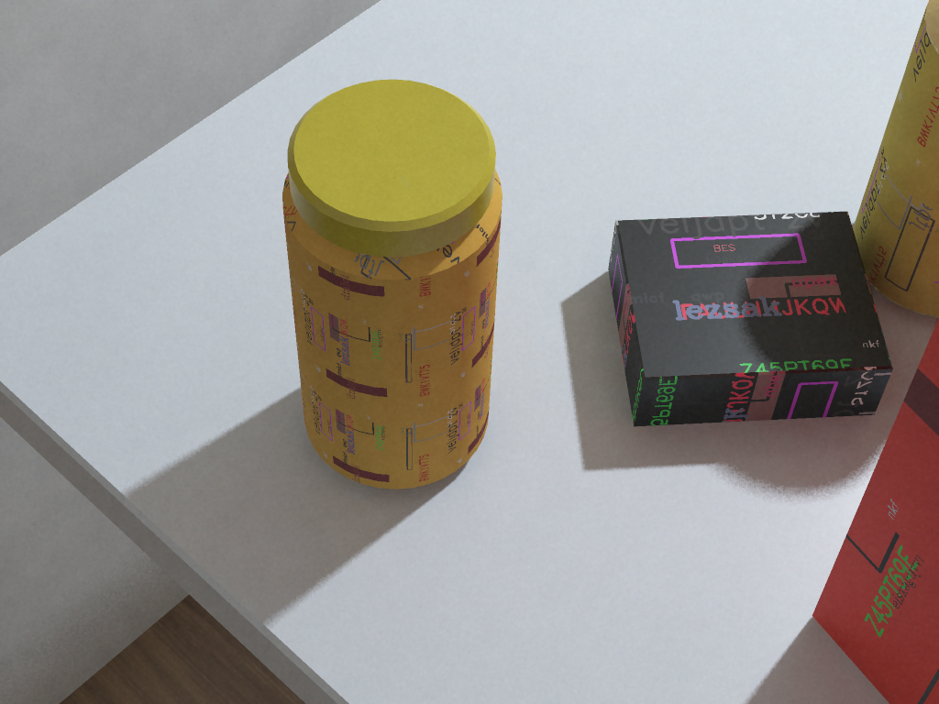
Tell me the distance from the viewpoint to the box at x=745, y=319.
57 cm
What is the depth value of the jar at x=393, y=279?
46 cm
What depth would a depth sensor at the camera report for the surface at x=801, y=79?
68 cm
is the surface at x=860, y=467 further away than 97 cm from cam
nope
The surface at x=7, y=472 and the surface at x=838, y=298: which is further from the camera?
the surface at x=7, y=472
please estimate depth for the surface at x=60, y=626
116 cm
